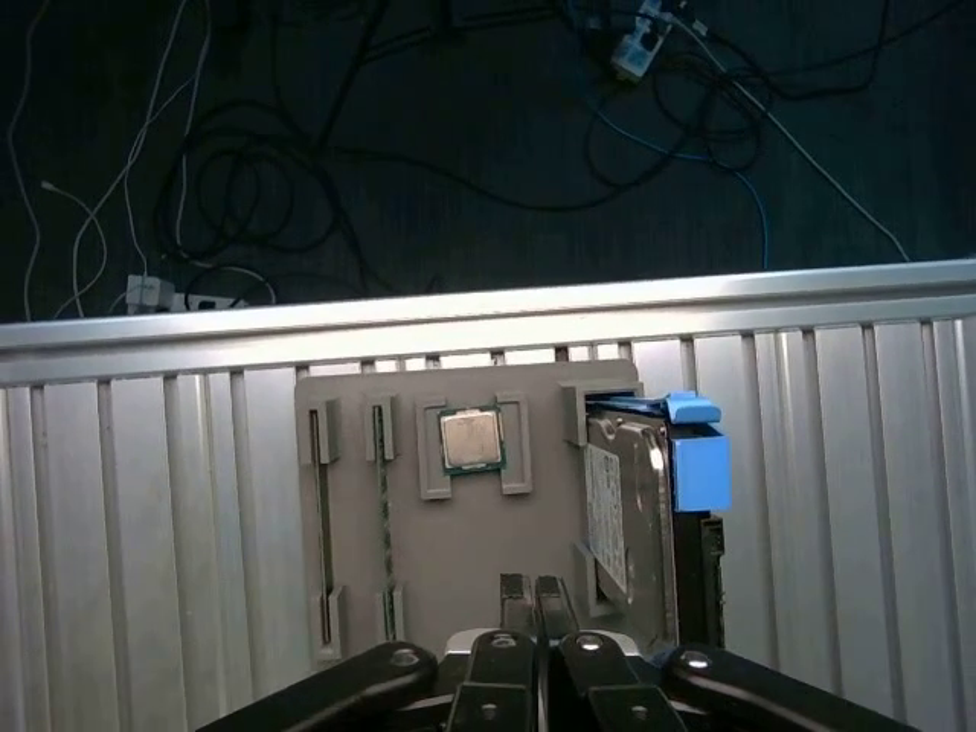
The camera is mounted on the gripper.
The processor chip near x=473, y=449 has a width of 1.4 inches.
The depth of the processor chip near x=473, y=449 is 13.8 inches.
